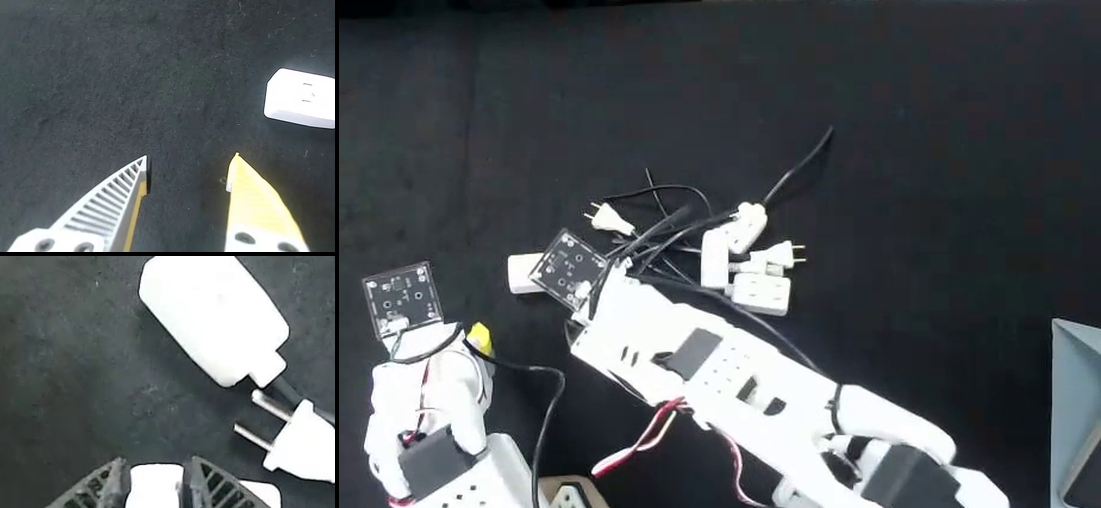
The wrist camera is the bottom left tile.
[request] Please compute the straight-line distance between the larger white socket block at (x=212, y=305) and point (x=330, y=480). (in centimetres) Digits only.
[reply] 7.0
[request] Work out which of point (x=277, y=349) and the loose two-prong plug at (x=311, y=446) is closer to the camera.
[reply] loose two-prong plug at (x=311, y=446)
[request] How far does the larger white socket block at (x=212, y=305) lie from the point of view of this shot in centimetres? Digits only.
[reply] 17.2
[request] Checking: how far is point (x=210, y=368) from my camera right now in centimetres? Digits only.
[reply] 17.8
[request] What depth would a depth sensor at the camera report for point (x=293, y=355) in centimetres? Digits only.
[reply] 18.8
